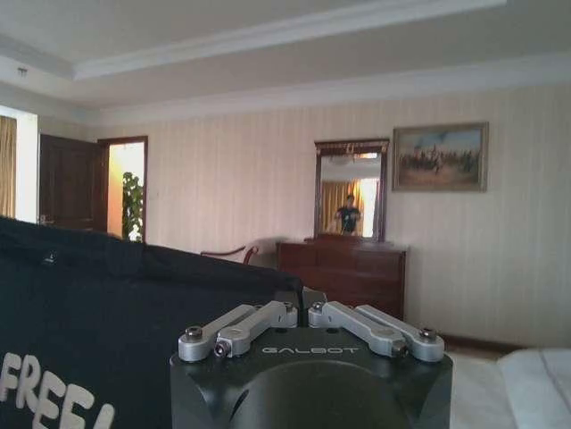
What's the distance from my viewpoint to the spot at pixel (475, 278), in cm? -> 298.3 centimeters.
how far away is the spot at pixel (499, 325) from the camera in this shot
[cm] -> 290.6 centimeters.
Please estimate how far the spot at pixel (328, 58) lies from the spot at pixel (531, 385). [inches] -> 104.7 inches.
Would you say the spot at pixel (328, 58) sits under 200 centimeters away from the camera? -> No.
